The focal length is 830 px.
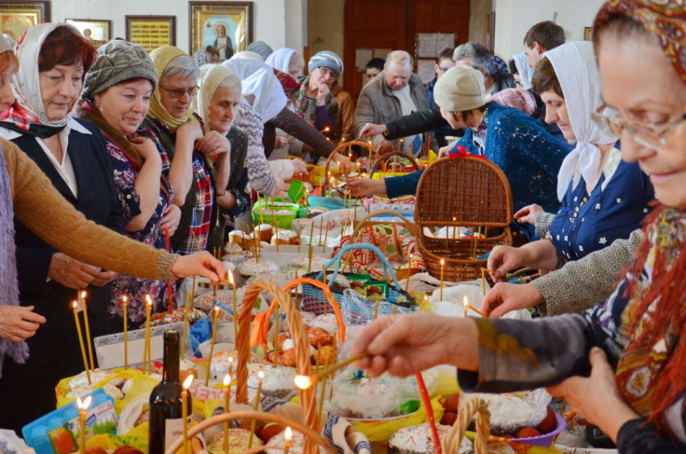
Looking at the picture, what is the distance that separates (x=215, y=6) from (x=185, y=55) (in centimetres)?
665

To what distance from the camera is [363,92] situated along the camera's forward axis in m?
7.82

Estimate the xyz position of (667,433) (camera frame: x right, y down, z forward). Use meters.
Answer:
(0.40, 0.25, 1.04)

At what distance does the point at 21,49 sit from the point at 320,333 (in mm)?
1212

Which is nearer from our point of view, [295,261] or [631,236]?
[631,236]

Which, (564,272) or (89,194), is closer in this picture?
(564,272)

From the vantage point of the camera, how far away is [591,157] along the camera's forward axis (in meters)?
2.45

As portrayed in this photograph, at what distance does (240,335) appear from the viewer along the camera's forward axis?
5.27ft

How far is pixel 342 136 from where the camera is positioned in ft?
25.7

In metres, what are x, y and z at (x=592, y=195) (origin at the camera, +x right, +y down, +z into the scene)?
(0.71, -0.09, 2.39)

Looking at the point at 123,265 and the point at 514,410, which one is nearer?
the point at 514,410

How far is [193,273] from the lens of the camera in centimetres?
208

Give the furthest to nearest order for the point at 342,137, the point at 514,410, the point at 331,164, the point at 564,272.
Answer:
the point at 342,137, the point at 331,164, the point at 564,272, the point at 514,410

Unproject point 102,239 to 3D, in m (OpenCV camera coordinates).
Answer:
(-0.65, 0.03, 2.22)

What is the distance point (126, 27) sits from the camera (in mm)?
9716

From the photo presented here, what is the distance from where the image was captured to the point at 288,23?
978cm

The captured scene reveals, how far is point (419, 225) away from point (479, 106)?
74 cm

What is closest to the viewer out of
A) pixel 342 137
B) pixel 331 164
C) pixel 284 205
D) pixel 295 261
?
pixel 295 261

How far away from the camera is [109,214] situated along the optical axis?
2.59 metres

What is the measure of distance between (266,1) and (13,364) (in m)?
7.98

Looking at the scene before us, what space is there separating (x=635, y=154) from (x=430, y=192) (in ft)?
8.87

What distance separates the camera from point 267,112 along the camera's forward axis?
17.4 feet

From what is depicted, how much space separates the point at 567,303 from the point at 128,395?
1059 millimetres
